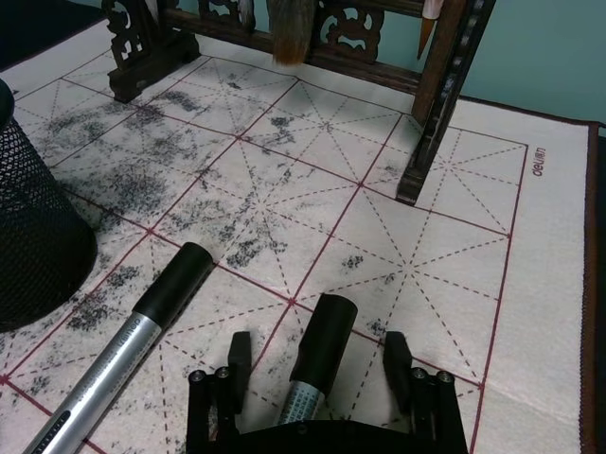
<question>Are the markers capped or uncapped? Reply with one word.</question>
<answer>Capped</answer>
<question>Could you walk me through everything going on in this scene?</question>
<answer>A white felt mat printed with a red grid and dashed guide lines is spread out and covered in dark ink stains. Two silver markers with black caps lie on it, one of them between the black fingers of a gripper. A black mesh cup stands at the left, and a carved dark wooden rack with hanging brushes is at the back.</answer>
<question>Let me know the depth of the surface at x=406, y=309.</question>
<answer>Measured from the camera, the surface at x=406, y=309 is 19.8 centimetres away.</answer>
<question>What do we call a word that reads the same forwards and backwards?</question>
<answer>A palindrome</answer>
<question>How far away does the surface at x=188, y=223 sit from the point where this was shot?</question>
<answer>From the viewpoint of this photo, the surface at x=188, y=223 is 23.4 centimetres away.</answer>
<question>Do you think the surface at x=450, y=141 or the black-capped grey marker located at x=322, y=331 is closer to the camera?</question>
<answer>Comparing the surface at x=450, y=141 with the black-capped grey marker located at x=322, y=331, the nearer to the camera is the black-capped grey marker located at x=322, y=331.</answer>
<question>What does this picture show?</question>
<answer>It shows a gripper's view of two markers on an ink-stained calligraphy mat, with a mesh cup and a wooden brush rack nearby.</answer>
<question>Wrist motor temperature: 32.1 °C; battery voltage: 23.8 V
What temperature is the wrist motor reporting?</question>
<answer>The wrist motor is reporting 32.1 °C.</answer>
